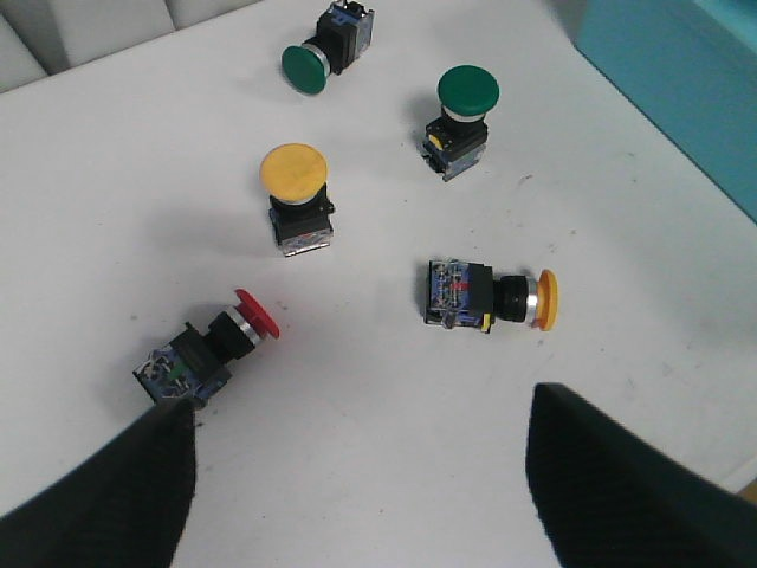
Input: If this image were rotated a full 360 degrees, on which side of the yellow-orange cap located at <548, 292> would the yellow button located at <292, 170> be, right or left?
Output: Left
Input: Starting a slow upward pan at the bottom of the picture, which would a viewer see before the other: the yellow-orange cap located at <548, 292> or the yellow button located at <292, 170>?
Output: The yellow-orange cap
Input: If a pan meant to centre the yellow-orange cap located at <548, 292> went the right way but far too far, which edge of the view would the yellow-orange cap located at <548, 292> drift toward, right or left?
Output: Left
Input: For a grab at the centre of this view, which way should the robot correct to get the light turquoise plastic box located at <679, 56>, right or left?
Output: Right
